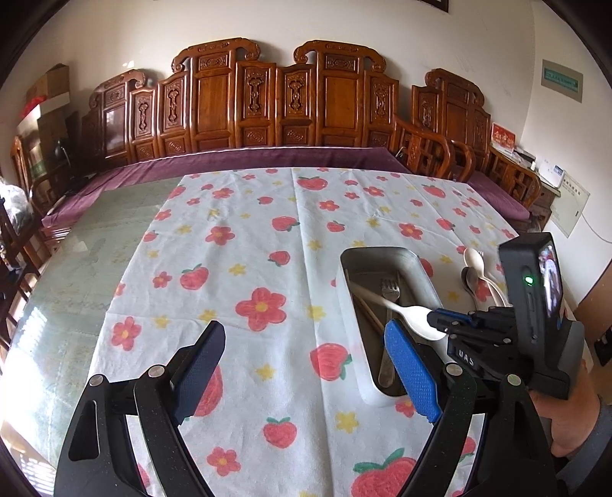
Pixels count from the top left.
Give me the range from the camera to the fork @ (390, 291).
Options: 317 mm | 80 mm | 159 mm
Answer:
317 mm
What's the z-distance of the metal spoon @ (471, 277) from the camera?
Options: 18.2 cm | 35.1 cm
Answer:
35.1 cm
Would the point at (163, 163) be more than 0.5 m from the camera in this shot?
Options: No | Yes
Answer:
Yes
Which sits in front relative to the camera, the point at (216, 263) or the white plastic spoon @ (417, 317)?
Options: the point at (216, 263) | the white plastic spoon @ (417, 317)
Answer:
the white plastic spoon @ (417, 317)
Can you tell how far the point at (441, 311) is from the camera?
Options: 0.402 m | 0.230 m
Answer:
0.230 m
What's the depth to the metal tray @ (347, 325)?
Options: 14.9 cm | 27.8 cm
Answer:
27.8 cm
